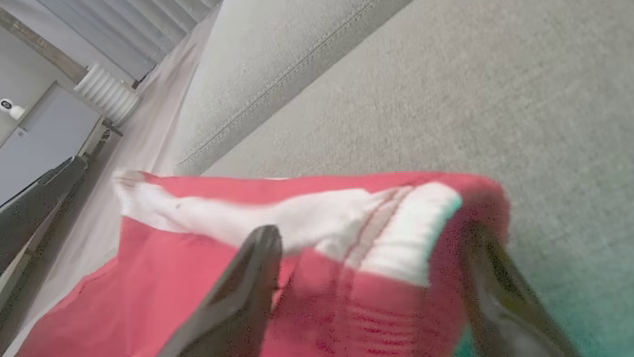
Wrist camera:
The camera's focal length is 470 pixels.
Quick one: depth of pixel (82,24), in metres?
Approx. 3.916 m

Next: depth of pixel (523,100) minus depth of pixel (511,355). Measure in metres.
Approx. 0.078 m

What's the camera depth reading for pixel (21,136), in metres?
Approx. 2.656 m

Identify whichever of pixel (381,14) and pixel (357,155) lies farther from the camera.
Pixel (381,14)

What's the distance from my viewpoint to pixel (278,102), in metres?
Approx. 0.534 m

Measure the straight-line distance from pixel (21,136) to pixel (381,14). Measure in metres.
Approx. 2.732 m

